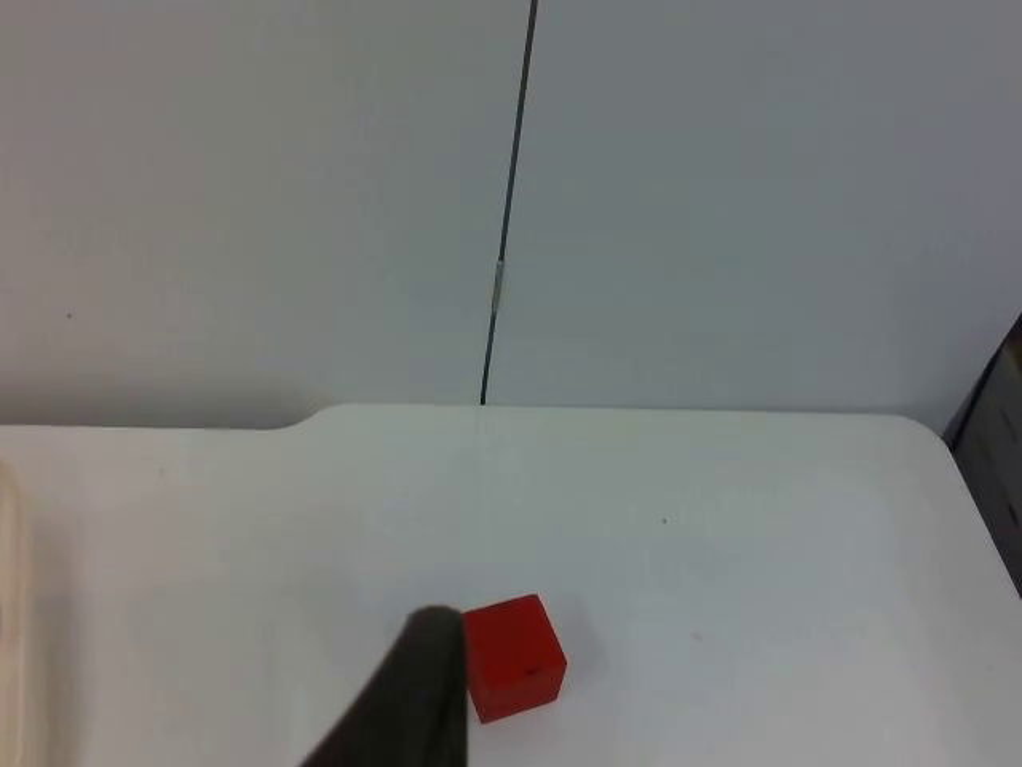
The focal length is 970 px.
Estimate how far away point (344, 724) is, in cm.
8.6
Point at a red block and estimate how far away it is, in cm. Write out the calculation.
Position in the image: (516, 659)
Opposite edges: (496, 604), (528, 708)
Size in pixels = √((528 − 496)² + (708 − 604)²) = 109 px
True size ≈ 6.5 cm
Distance from the camera = focal length × true size ÷ size in pixels = 970 × 6.5 ÷ 109 = 57.8 cm
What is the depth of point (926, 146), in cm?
61.3
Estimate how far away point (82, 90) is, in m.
0.544
